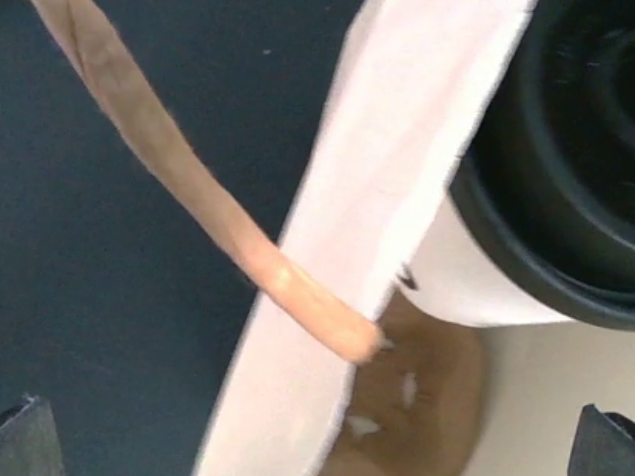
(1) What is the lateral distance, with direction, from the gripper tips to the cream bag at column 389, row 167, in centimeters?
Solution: Right: 1.4 centimeters.
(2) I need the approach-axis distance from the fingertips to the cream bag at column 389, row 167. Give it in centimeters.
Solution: 4.0 centimeters.
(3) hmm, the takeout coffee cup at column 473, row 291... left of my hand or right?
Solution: Right.
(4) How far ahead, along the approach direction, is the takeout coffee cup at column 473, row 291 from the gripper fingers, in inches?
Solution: 2.7 inches.
